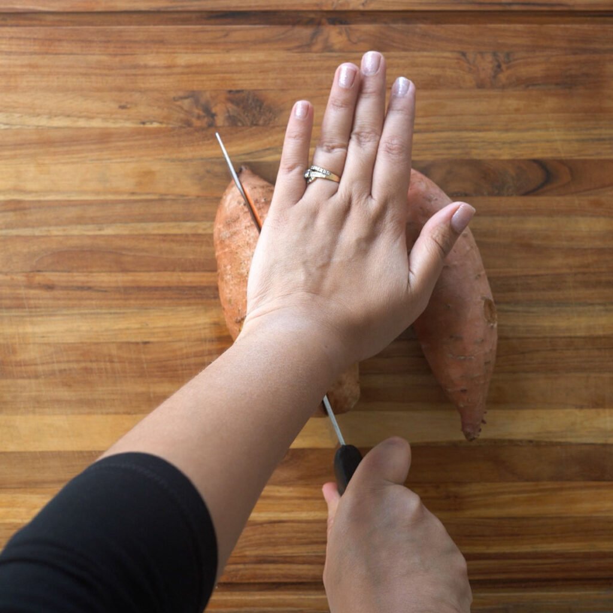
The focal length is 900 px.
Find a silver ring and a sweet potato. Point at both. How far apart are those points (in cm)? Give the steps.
Silver ring: at (319, 175), depth ≈ 54.2 cm
Sweet potato: at (456, 313), depth ≈ 54.8 cm
Gap across the image ≈ 11.9 cm
Depth gap = 54.8 − 54.2 = 0.6 cm
Distance = √(gap across the image² + depth gap²) = √(11.9² + 0.6²) = 11.9 cm
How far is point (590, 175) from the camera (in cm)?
60.3
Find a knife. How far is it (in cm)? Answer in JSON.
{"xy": [345, 451], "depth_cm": 55.8}
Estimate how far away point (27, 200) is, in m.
0.602
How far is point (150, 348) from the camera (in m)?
0.601
